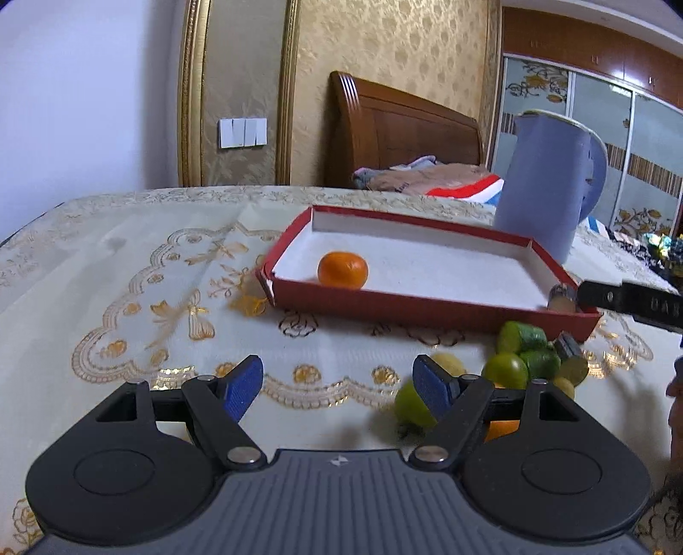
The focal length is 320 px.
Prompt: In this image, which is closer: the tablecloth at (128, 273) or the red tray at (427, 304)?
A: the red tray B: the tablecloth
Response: A

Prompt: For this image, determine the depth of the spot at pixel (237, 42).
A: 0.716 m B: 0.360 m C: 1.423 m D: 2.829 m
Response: A

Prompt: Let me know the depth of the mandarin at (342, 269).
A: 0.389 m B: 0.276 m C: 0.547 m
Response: B

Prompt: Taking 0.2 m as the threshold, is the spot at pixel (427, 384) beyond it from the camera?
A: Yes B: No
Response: B

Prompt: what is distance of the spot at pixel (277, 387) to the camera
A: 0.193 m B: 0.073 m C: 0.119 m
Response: A

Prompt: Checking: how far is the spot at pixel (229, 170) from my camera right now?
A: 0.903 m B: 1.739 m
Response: A

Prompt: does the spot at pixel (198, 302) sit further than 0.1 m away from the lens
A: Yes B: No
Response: A

